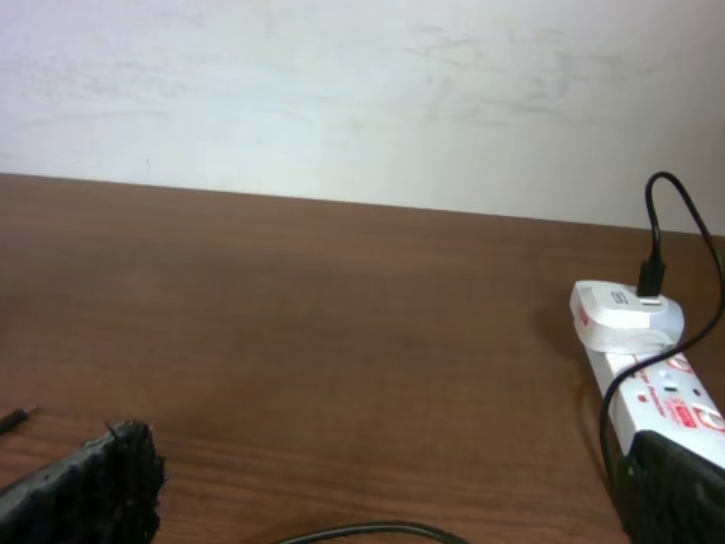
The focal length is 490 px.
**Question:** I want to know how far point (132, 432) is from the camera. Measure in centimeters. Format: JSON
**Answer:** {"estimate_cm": 9.0}

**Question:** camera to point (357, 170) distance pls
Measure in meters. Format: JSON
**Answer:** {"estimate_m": 0.610}

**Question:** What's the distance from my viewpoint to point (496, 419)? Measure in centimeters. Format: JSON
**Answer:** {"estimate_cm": 32.3}

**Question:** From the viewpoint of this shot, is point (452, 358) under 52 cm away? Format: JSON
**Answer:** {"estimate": true}

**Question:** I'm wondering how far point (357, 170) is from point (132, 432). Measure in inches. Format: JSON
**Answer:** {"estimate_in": 21.4}

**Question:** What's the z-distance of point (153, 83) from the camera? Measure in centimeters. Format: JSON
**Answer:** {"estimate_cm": 59.0}

